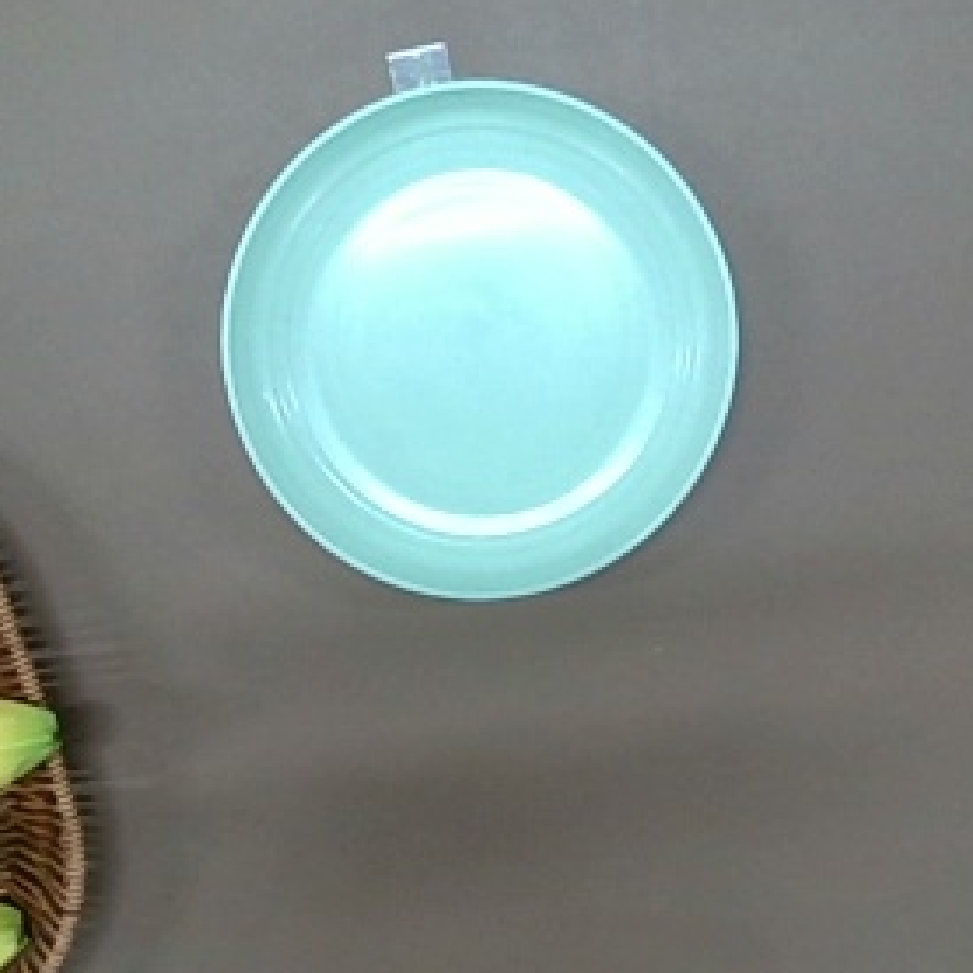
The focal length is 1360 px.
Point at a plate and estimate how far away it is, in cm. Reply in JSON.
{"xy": [484, 299], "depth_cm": 53.5}
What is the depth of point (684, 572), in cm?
55.5
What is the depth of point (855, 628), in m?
0.556
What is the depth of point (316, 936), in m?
0.587
